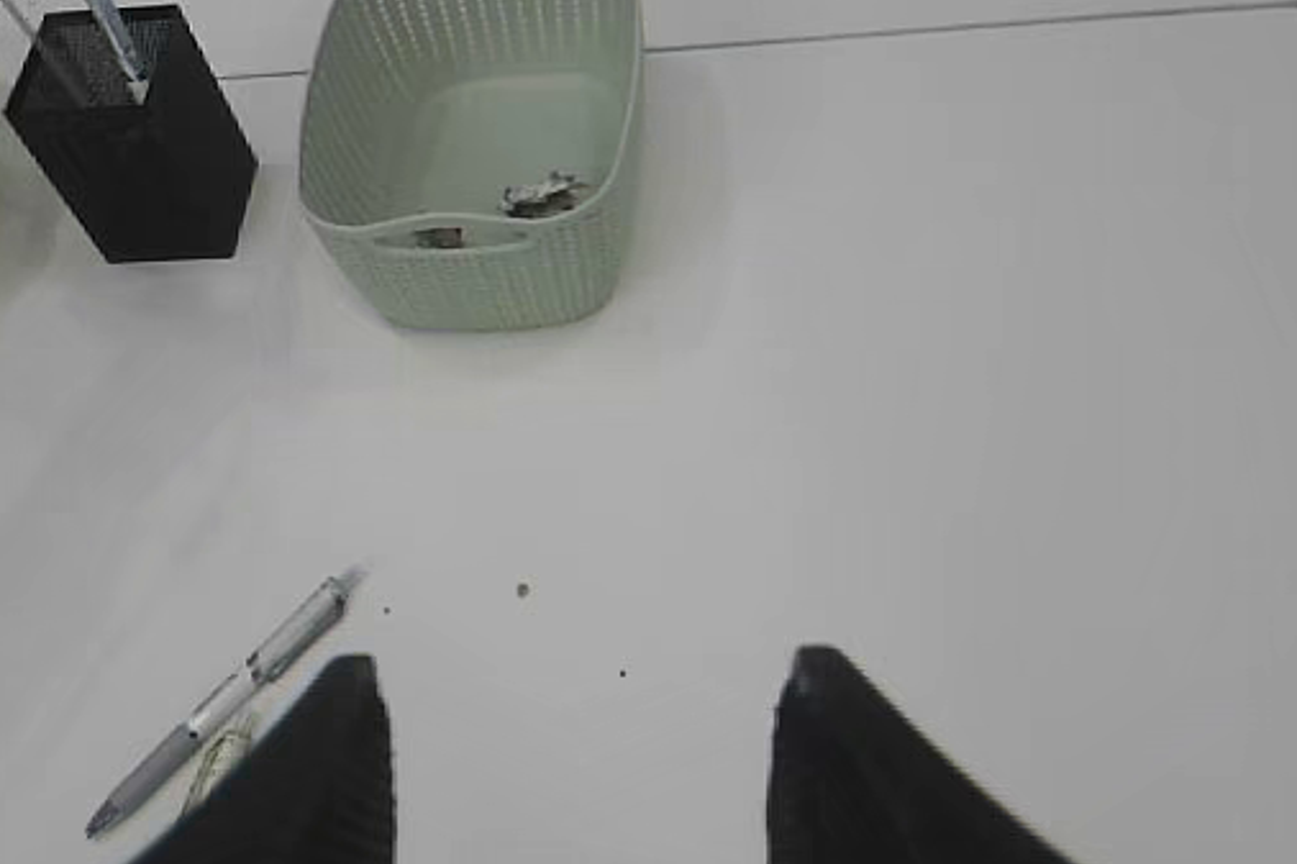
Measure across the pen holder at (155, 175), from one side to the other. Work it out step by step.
True span ≈ 9.6 cm
Edge pixels: (51, 181), (222, 93)
Span in pixels = √((222 − 51)² + (181 − 93)²) = 192 px
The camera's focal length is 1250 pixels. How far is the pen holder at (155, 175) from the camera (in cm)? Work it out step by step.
Distance from the camera = focal length × true span / span in pixels = 1250 × 9.6 / 192 = 62.5 cm
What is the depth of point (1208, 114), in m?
0.632
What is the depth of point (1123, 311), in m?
0.576
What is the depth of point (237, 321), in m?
0.650
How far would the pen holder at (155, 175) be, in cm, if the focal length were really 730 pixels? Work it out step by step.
Distance from the camera = focal length × true span / span in pixels = 730 × 9.6 / 192 = 36.5 cm
